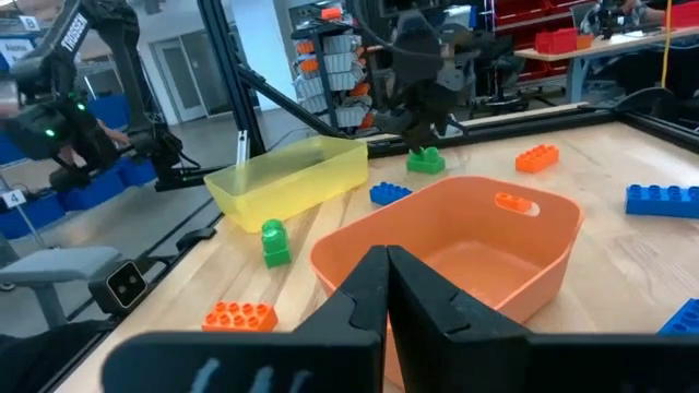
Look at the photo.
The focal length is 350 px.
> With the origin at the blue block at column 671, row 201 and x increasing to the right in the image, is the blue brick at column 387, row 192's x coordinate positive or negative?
Negative.
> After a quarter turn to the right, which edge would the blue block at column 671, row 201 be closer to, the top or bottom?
Bottom.
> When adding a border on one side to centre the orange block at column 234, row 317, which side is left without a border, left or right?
Right.
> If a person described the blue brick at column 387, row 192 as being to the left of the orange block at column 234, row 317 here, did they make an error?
Yes.
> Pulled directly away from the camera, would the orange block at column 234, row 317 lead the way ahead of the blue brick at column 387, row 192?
No.
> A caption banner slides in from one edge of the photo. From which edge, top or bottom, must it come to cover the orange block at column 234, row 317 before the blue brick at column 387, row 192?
Bottom.
